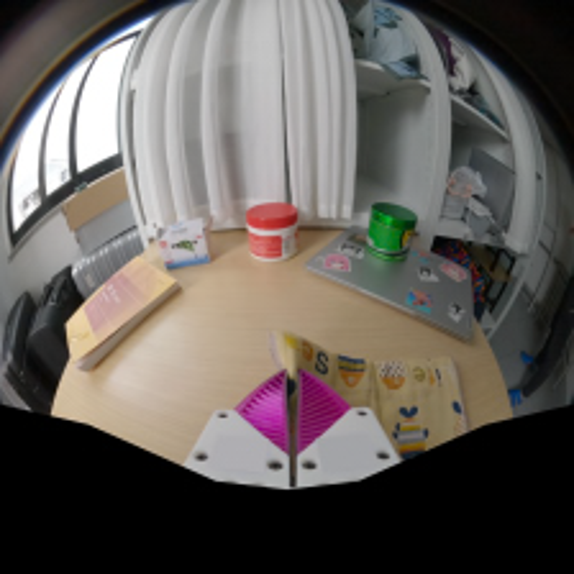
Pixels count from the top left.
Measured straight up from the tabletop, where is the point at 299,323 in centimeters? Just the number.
0.0
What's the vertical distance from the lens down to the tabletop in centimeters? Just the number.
23.1
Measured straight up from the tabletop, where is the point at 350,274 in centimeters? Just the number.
1.7
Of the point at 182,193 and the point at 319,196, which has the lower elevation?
point at 319,196
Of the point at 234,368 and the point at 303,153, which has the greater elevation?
point at 303,153
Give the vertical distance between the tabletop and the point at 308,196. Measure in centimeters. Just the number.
10.2
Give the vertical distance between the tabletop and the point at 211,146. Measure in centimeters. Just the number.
21.9
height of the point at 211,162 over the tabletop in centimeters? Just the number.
18.6
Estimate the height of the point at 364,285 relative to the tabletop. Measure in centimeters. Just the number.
1.6
